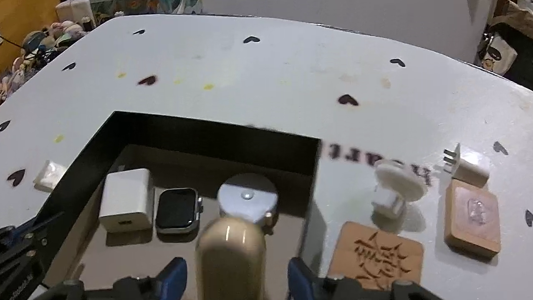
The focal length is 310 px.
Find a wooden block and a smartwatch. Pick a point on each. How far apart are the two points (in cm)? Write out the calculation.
Wooden block: pixel (371, 255), depth: about 21.9 cm
Smartwatch: pixel (178, 209), depth: about 26.4 cm
Gap in the image plane: about 15.6 cm
Depth gap = 26.4 - 21.9 = 4.5 cm
Distance = sqrt(gap in the image plane^2 + depth gap^2) = sqrt(15.6^2 + 4.5^2) = 16.2 cm
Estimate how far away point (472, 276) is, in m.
0.213
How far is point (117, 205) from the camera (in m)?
0.250
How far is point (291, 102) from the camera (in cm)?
37.3
